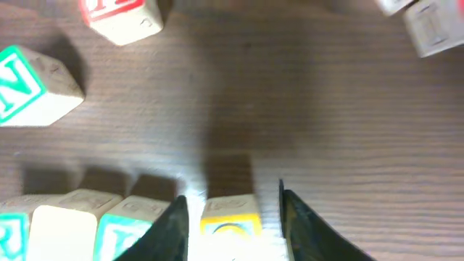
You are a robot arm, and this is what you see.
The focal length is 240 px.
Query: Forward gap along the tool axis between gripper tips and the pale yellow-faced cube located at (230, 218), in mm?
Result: About 12 mm.
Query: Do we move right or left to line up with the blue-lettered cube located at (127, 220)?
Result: Left.
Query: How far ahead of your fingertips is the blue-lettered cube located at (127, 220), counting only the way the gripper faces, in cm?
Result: About 1.2 cm.
